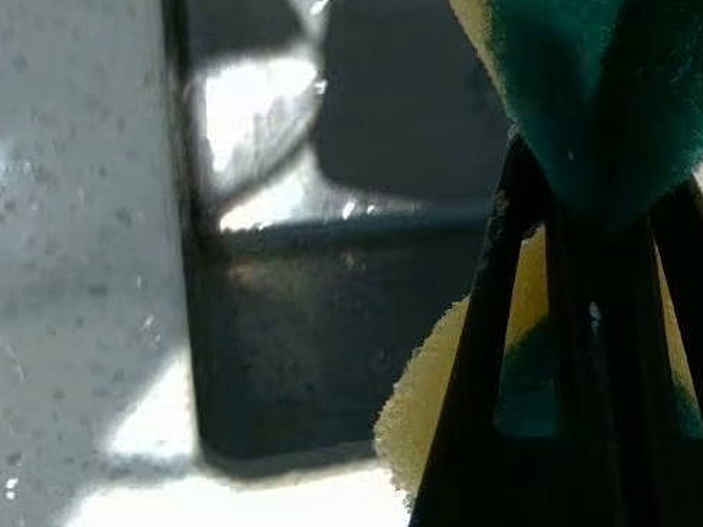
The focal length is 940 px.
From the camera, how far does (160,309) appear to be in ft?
0.83

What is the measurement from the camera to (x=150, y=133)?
24.5cm

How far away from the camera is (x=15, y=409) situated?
0.25m

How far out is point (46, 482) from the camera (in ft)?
0.84

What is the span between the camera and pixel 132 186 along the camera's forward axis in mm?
247

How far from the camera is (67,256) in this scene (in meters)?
0.25

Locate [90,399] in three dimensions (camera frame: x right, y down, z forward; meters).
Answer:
(-0.064, 0.034, 0.255)

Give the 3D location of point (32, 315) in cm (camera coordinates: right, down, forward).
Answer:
(-7.6, 1.2, 24.8)

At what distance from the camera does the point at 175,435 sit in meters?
0.26

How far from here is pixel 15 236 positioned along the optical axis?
9.61 inches

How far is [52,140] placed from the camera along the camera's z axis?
9.55 inches
